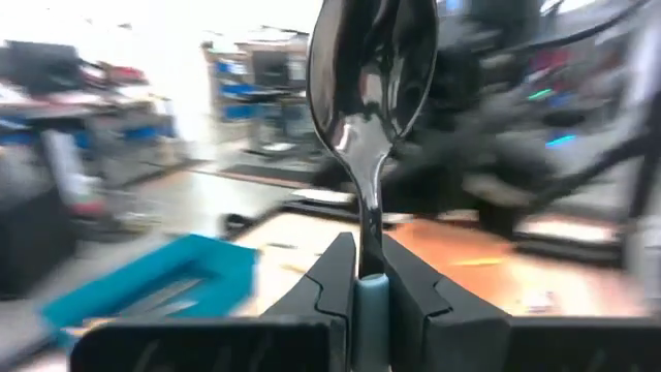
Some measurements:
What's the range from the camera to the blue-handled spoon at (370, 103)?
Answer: 0.11 m
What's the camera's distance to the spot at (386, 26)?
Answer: 0.10 m
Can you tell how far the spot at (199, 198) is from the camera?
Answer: 3.45 m
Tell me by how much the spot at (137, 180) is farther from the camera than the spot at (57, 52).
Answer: 1.29 m
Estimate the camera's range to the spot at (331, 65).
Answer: 0.10 m
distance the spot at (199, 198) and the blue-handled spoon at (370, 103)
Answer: 3.63 m
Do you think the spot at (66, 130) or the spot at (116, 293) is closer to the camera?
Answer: the spot at (116, 293)
